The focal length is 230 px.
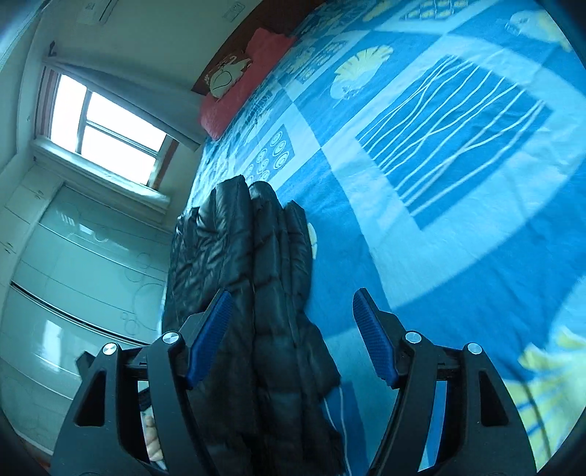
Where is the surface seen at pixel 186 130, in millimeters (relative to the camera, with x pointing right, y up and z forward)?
(-863, 849, 1530)

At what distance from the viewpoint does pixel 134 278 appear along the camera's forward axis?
6.100 feet

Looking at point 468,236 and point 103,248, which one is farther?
point 103,248

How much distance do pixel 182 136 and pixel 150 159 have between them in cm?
70.3

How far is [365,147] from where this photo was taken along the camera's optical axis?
211mm

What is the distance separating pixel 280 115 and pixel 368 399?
1.700 ft

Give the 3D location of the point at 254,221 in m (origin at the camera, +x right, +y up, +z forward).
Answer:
(-0.034, 0.012, 0.192)

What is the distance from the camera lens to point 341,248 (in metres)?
0.19

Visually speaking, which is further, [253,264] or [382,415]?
[253,264]

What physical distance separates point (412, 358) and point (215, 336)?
3.16 inches

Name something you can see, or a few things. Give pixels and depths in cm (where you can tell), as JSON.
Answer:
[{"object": "curtained window", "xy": [103, 128]}, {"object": "folded jacket", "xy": [253, 278], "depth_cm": 16.2}, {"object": "glass-fronted wardrobe", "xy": [73, 278]}]

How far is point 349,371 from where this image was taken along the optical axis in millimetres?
140

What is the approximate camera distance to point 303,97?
0.40 meters

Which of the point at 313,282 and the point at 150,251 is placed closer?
the point at 313,282

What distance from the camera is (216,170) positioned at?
830 millimetres

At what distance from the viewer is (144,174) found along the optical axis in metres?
2.02

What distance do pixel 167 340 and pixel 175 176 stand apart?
2.30m

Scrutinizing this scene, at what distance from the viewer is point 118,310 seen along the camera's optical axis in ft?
5.11
